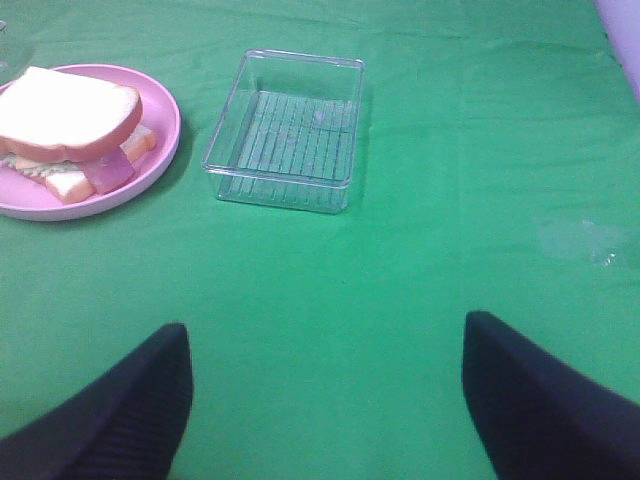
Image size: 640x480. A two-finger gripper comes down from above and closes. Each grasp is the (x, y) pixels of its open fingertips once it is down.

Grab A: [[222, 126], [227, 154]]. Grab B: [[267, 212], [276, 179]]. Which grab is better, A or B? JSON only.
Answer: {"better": "B", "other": "finger_hits_object"}

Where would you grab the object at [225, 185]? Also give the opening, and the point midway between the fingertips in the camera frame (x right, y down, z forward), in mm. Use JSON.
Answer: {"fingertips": [[206, 123], [255, 123]], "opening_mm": 50, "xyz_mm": [-94, -103, 525]}

